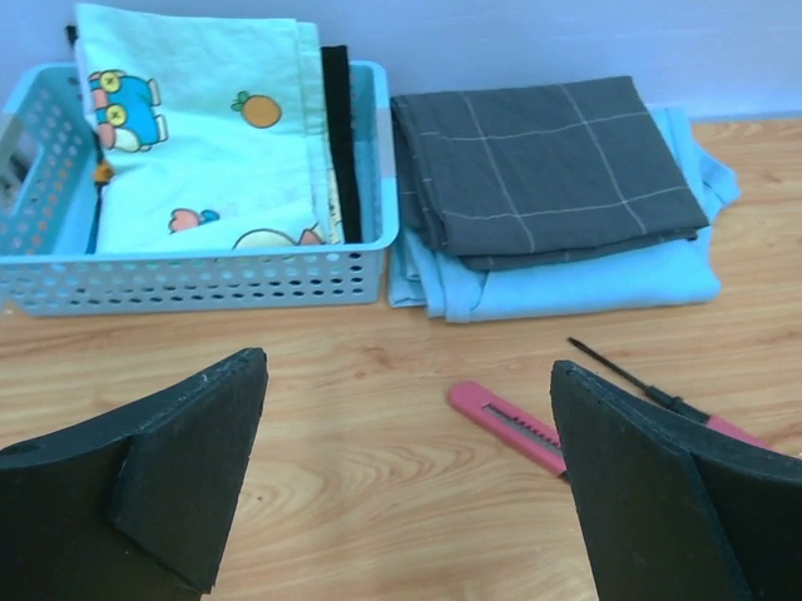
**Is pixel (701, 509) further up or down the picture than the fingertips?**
down

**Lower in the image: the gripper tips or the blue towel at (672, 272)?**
the gripper tips

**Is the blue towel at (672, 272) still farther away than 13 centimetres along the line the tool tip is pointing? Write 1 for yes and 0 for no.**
1

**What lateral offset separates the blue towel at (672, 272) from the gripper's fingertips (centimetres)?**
right by 21 centimetres

